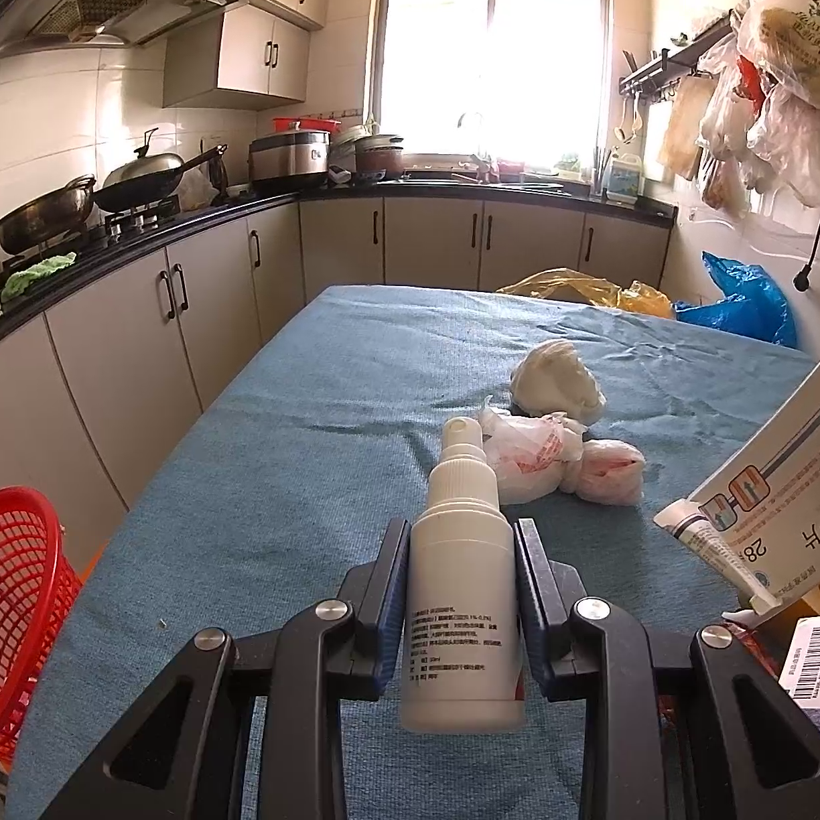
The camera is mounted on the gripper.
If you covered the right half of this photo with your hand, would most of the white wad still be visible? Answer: No
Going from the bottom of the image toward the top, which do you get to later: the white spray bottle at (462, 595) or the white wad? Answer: The white wad
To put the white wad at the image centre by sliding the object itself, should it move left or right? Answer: Left
